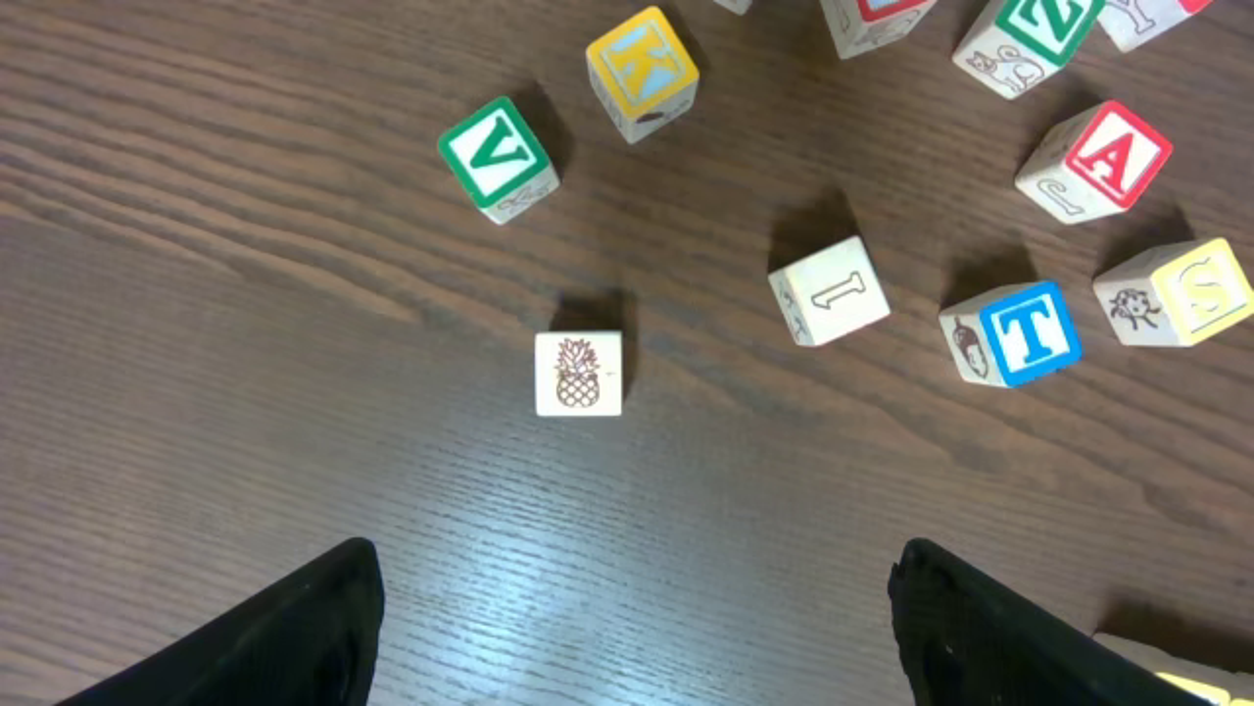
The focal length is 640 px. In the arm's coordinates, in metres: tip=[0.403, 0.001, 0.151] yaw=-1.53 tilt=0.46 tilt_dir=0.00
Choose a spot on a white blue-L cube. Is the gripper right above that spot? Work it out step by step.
White blue-L cube: at (1012, 336)
Where the gripper would land: (620, 438)
Gap right in the picture ~ 0.139 m
Gap up in the picture ~ 0.040 m
Picture right, in the arm's axes = (cos(yaw), sin(yaw)) = (cos(-1.53), sin(-1.53)) = (0.041, -0.999)
Picture up, in the arm's axes = (-sin(yaw), cos(yaw)) = (0.999, 0.041)
Move = gap right * picture right + gap up * picture up = 0.139 * (0.041, -0.999) + 0.040 * (0.999, 0.041) = (0.046, -0.137) m
Target = tip + move = (0.403, 0.001) + (0.046, -0.137) = (0.449, -0.136) m
Length of the move = sqrt(0.046**2 + (-0.137)**2) = 0.145 m
Lined up (within 0.02 m)? 0.145 >= 0.02, so no
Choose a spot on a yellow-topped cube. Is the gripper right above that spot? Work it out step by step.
Yellow-topped cube: at (641, 69)
Where the gripper would land: (620, 438)
Gap right in the picture ~ 0.006 m
Gap up in the picture ~ 0.133 m
Picture right, in the arm's axes = (cos(yaw), sin(yaw)) = (cos(-1.53), sin(-1.53)) = (0.041, -0.999)
Picture up, in the arm's axes = (-sin(yaw), cos(yaw)) = (0.999, 0.041)
Move = gap right * picture right + gap up * picture up = 0.006 * (0.041, -0.999) + 0.133 * (0.999, 0.041) = (0.133, -0.001) m
Target = tip + move = (0.403, 0.001) + (0.133, -0.001) = (0.536, 0.000) m
Length of the move = sqrt(0.133**2 + (-0.001)**2) = 0.133 m
Lined up (within 0.02 m)? 0.133 >= 0.02, so no
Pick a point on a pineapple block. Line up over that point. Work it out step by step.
Pineapple block: at (577, 353)
Where the gripper would land: (620, 438)
Gap right in the picture ~ -0.016 m
Gap up in the picture ~ 0.034 m
Picture right, in the arm's axes = (cos(yaw), sin(yaw)) = (cos(-1.53), sin(-1.53)) = (0.041, -0.999)
Picture up, in the arm's axes = (-sin(yaw), cos(yaw)) = (0.999, 0.041)
Move = gap right * picture right + gap up * picture up = -0.016 * (0.041, -0.999) + 0.034 * (0.999, 0.041) = (0.033, 0.017) m
Target = tip + move = (0.403, 0.001) + (0.033, 0.017) = (0.436, 0.018) m
Length of the move = sqrt(0.033**2 + 0.017**2) = 0.037 m
Lined up before the move (within 0.02 m)? 0.037 >= 0.02, so no
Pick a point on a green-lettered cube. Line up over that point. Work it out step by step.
Green-lettered cube: at (498, 159)
Where the gripper would land: (620, 438)
Gap right in the picture ~ -0.043 m
Gap up in the picture ~ 0.101 m
Picture right, in the arm's axes = (cos(yaw), sin(yaw)) = (cos(-1.53), sin(-1.53)) = (0.041, -0.999)
Picture up, in the arm's axes = (-sin(yaw), cos(yaw)) = (0.999, 0.041)
Move = gap right * picture right + gap up * picture up = -0.043 * (0.041, -0.999) + 0.101 * (0.999, 0.041) = (0.099, 0.047) m
Target = tip + move = (0.403, 0.001) + (0.099, 0.047) = (0.502, 0.048) m
Length of the move = sqrt(0.099**2 + 0.047**2) = 0.110 m
Lined up before the move (within 0.02 m)? 0.110 >= 0.02, so no
